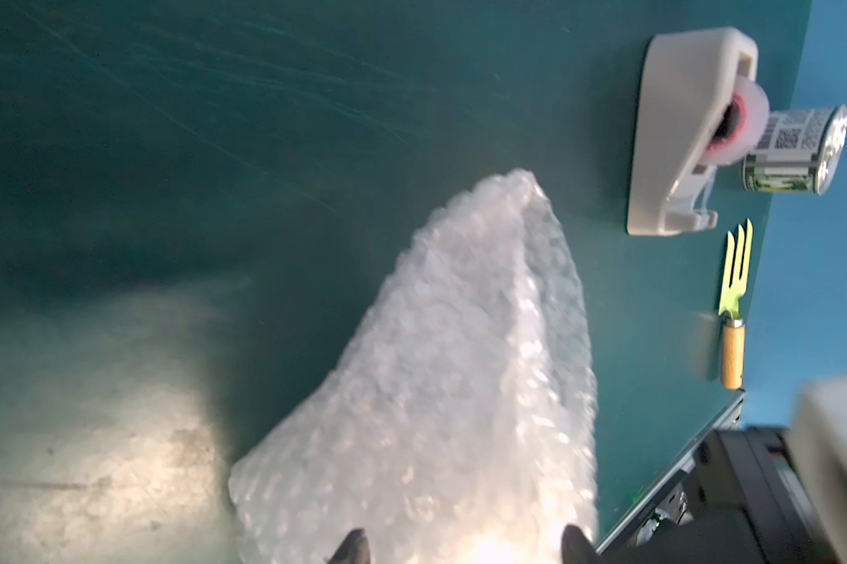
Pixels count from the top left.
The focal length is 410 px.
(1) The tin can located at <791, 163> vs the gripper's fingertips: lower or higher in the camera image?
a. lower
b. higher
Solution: b.
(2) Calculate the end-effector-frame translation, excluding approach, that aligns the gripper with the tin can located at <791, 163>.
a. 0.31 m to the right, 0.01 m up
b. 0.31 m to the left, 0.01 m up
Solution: a.
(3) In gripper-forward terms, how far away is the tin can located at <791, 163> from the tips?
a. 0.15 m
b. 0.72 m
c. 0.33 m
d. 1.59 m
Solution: c.
